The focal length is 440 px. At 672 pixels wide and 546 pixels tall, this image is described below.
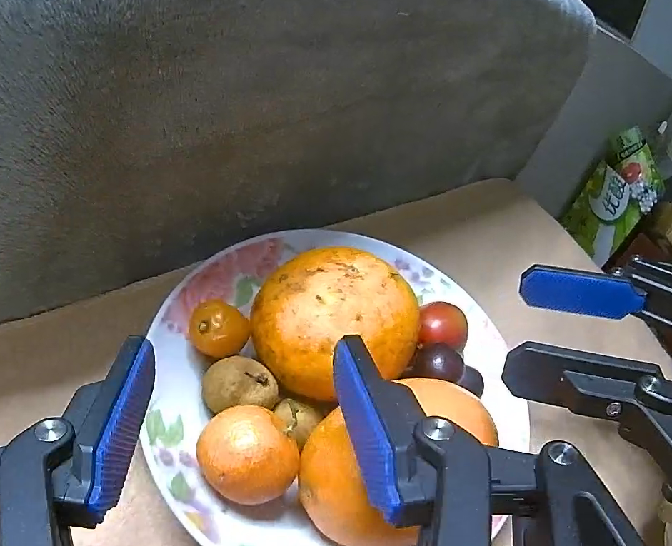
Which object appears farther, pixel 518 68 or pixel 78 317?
pixel 518 68

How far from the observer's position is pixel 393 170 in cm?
26.2

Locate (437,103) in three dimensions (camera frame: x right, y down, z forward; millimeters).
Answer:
(62, -96, 239)

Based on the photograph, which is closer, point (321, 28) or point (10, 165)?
point (10, 165)

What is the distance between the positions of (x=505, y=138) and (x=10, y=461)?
0.36 m

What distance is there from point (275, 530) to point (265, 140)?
0.16 metres

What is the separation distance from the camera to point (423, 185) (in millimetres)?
301

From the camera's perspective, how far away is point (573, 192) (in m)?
0.67

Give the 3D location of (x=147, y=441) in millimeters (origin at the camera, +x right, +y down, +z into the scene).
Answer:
(-63, 61, 137)

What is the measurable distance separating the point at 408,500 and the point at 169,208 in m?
0.14

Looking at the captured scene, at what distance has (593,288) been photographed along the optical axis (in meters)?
0.17

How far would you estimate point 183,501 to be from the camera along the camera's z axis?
0.423ft

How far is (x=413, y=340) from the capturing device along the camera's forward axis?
178 mm

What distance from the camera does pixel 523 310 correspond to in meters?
0.29

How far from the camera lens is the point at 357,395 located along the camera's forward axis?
101 millimetres

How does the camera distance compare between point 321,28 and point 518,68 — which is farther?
point 518,68

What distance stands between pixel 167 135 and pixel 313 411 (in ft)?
0.40

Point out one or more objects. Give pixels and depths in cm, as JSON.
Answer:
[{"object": "grey plush blanket", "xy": [109, 79], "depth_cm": 10.9}, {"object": "green packet", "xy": [618, 193], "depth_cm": 61.4}, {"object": "small tangerine", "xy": [246, 455], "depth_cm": 13.3}, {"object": "small orange fruit", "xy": [218, 327], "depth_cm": 16.9}]
